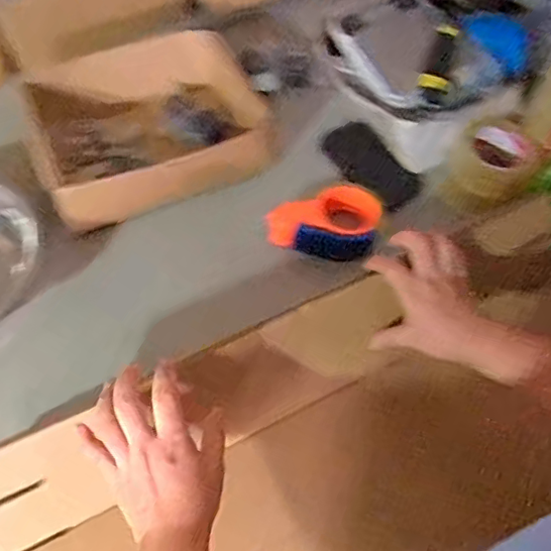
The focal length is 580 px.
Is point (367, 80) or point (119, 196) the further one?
point (367, 80)

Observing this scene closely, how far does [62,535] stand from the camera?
0.530 m

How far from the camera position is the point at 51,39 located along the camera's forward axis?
1128 mm

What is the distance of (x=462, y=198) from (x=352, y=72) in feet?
0.929

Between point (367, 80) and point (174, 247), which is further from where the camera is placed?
point (367, 80)

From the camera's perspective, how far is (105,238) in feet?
2.601

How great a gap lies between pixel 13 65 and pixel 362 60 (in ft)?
1.870

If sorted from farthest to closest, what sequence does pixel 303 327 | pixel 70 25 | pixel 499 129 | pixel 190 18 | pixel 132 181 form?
pixel 70 25 > pixel 190 18 > pixel 499 129 > pixel 132 181 > pixel 303 327

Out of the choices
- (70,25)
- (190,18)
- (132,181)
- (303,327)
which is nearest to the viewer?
(303,327)

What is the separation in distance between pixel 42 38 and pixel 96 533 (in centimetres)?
96.3

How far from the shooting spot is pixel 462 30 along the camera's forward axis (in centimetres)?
84.1

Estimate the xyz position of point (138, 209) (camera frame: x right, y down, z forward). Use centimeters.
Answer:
(-17.6, -8.5, 74.7)

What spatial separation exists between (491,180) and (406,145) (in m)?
0.134

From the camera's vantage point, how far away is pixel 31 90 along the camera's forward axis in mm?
810

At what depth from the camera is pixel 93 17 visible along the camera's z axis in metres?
1.068

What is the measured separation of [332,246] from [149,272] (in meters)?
0.247

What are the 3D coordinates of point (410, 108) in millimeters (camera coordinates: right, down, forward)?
(190, -235, 820)

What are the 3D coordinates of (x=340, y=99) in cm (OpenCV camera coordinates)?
(9.4, -25.4, 83.8)

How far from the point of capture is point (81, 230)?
2.533 ft

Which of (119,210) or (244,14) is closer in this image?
(119,210)

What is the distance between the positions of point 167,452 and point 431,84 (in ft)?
1.958

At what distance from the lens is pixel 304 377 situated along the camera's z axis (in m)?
0.607

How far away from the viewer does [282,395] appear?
1.999 feet
